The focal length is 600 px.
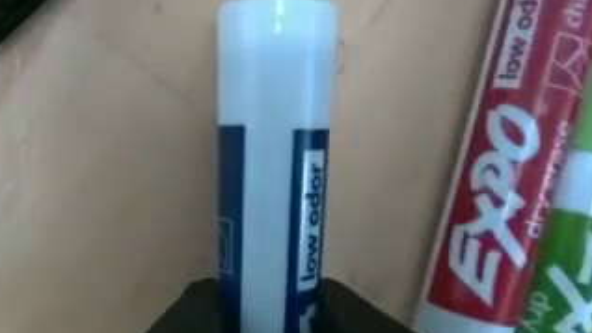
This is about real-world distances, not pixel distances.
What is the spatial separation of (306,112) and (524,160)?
1.85 inches

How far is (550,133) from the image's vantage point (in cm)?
11.2

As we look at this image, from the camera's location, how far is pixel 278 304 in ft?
0.281

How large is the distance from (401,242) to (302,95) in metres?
0.046

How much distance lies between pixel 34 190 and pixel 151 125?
2.1 cm

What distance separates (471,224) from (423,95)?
25mm

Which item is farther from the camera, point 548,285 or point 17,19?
point 548,285

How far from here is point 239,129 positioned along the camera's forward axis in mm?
84

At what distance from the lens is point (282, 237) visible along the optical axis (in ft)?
0.276

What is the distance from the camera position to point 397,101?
114mm

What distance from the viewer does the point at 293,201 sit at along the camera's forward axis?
84 millimetres

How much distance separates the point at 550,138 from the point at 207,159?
6.0 centimetres

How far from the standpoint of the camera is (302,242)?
85 mm

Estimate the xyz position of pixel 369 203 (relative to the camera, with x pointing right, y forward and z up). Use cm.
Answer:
(1.3, 11.4, -0.7)

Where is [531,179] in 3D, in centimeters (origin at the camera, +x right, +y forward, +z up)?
(4.0, 11.1, -0.2)

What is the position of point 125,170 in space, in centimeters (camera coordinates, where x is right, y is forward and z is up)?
(-2.7, 9.4, -0.1)

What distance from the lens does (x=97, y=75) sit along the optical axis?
0.299ft

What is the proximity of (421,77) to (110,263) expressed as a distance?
6.5cm

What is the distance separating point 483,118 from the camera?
114 mm

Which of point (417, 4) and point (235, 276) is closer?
point (235, 276)
